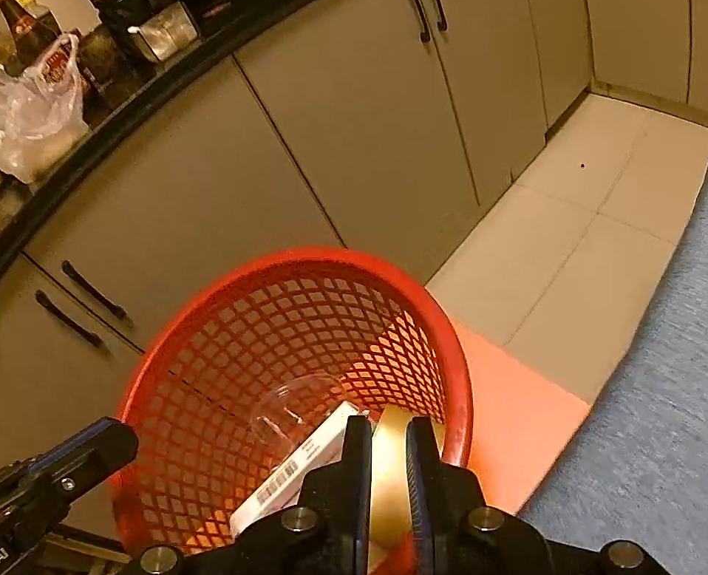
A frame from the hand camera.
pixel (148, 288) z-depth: 25 in
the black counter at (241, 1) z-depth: 24 in
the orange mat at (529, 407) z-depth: 13 in
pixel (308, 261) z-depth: 10 in
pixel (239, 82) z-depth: 23 in
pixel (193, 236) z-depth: 26 in
